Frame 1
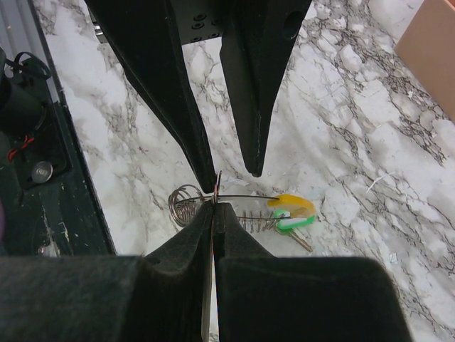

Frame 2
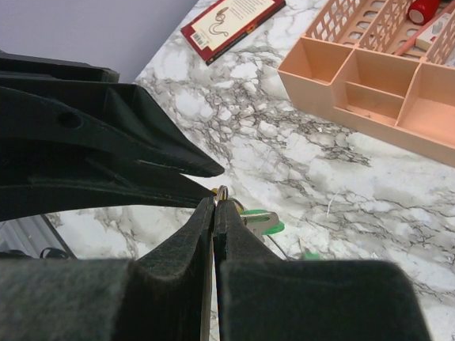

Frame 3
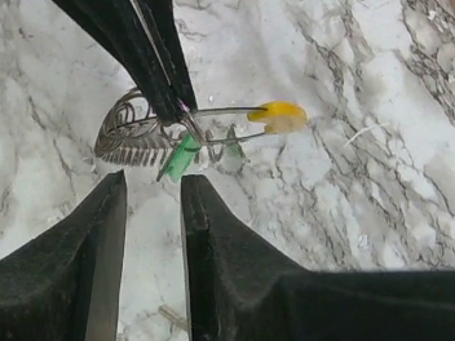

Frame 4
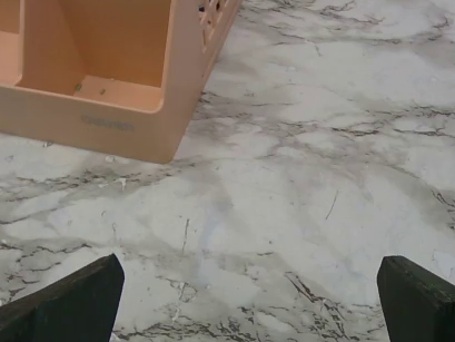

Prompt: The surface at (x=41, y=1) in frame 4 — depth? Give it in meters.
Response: Looks like 0.259m.

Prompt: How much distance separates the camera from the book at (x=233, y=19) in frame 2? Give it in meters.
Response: Roughly 0.634m.

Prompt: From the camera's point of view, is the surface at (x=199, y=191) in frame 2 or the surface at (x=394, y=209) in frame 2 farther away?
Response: Probably the surface at (x=394, y=209) in frame 2.

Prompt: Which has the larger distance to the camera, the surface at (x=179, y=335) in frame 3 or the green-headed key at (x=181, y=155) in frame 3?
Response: It's the surface at (x=179, y=335) in frame 3.

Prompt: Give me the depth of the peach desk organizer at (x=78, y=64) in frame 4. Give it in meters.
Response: It's 0.303m away.

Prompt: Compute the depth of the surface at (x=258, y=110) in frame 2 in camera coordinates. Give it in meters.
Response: Estimated at 0.523m.

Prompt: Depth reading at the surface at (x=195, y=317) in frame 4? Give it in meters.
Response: 0.209m, roughly.

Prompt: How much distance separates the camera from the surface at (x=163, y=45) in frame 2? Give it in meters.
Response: 0.730m, roughly.

